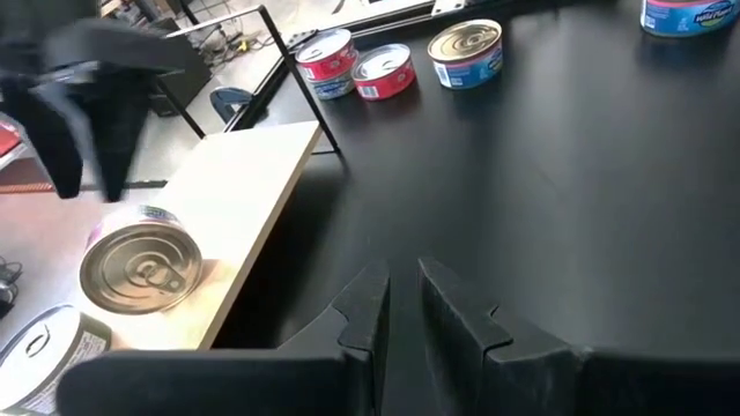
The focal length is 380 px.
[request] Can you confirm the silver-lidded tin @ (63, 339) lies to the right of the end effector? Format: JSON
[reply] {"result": false}
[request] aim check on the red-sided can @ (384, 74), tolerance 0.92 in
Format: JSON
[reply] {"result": false}
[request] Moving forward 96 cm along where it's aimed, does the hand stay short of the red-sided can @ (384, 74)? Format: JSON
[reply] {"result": false}
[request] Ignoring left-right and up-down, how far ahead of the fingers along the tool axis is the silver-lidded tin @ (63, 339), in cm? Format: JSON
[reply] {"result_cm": 15.2}
